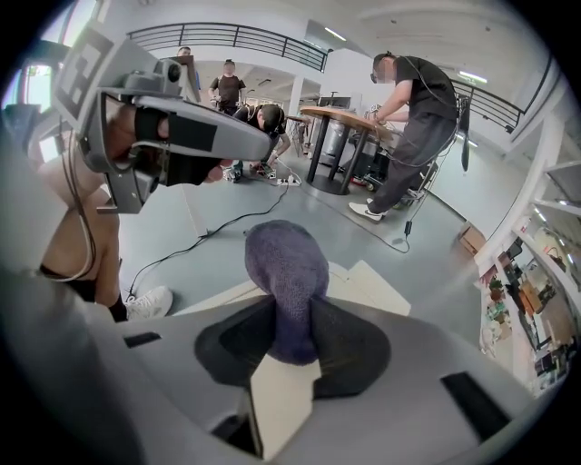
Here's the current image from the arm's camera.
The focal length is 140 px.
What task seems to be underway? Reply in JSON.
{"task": "handling a soft object with a gripper", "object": "fuzzy purple-grey item", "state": "held between the jaws"}
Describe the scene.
A gripper holds a soft, fuzzy, purple-grey object in a bright room with a grey floor and white walls. On the left, someone holds another gripper device, while a person in dark clothes stands at a round wooden table in the background. Cables run across the floor, and cluttered shelves are on the right.
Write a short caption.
A gripper holds a fuzzy purple-grey object while people work in a bright room behind it.
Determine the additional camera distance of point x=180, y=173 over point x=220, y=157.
roughly 2.4 centimetres
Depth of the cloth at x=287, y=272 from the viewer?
roughly 10.3 centimetres
